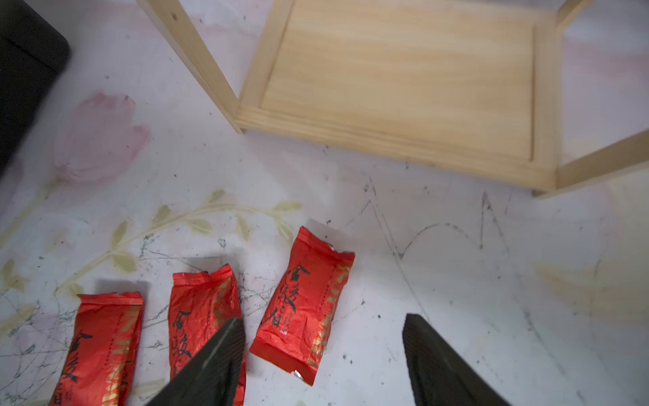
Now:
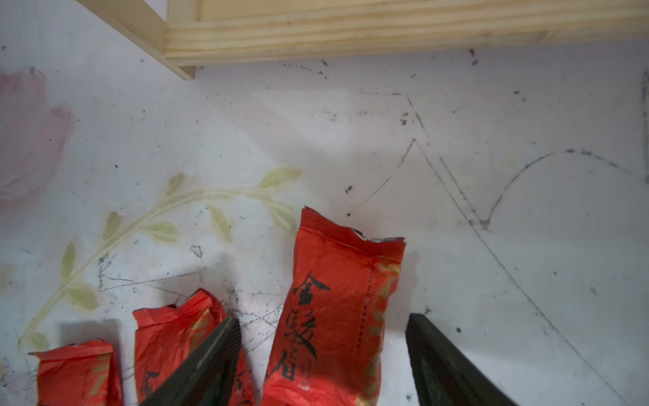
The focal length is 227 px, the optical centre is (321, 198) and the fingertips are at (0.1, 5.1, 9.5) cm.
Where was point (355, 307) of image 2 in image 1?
[322, 285]
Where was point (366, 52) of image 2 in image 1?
[350, 149]
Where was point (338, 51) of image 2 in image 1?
[335, 145]
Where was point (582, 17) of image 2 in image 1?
[449, 162]
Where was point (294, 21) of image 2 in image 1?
[315, 125]
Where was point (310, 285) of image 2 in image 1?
[298, 270]
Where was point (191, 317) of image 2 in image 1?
[216, 282]
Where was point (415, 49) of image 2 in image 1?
[375, 156]
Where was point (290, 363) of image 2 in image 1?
[278, 315]
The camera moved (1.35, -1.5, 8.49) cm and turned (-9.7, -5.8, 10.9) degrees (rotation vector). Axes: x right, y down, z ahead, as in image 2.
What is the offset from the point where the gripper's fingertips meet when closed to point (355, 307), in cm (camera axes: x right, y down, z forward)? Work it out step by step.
In image 1: (322, 285)
Lens distortion: small
Corrected for the turn = (322, 285) rotated by (9.7, 5.8, -10.9) degrees = (357, 240)
Disparity in y = 240 − 307 = -67 px
Pixels from centre = 240 − 198 = 42 px
Depth = (focal length × move down − pixels from centre × move ahead) / disparity = (227 × (-1.5) − 42 × 8.49) / (-67) = (-340.5 − 356.58) / (-67) = -697.08 / (-67) = 10.4 cm
Right of the camera ≈ 1.6 cm
Down from the camera ≈ 4.6 cm
Offset = (right, down, depth) − fingertips = (1.6, 4.6, 10.4) − (0.1, 5.1, 9.5) = (1.5, -0.5, 0.9) cm
Would closing now pinch that exact spot? maybe
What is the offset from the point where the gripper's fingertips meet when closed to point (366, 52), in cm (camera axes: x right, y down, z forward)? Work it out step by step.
In image 1: (350, 149)
Lens distortion: small
Corrected for the turn = (350, 149) rotated by (9.7, 5.8, -10.9) degrees = (362, 98)
Disparity in y = 98 − 52 = 46 px
Pixels from centre = 98 − 198 = -100 px
Depth = (focal length × move down − pixels from centre × move ahead) / disparity = (227 × (-1.5) − (-100) × 8.49) / 46 = (-340.5 − (-849)) / 46 = 508.5 / 46 = 11.1 cm
Right of the camera ≈ 2.2 cm
Down from the camera ≈ -6.7 cm
Offset = (right, down, depth) − fingertips = (2.2, -6.7, 11.1) − (0.1, 5.1, 9.5) = (2.1, -11.8, 1.6) cm
Would closing now pinch that exact spot? no
